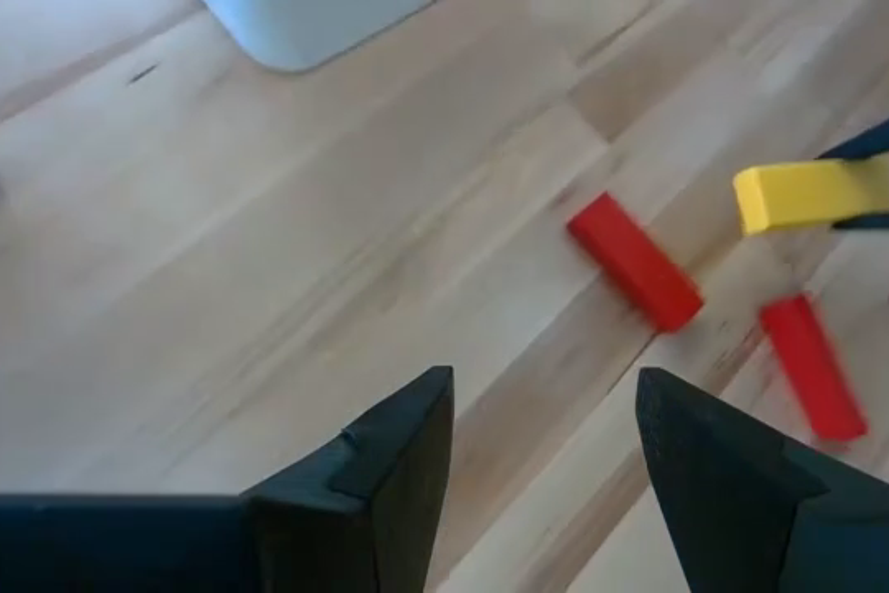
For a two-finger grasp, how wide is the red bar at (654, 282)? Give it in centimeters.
2.7 cm.
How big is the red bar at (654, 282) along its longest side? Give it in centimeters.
7.5 cm.
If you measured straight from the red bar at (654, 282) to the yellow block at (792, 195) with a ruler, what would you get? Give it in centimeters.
7.3 cm.
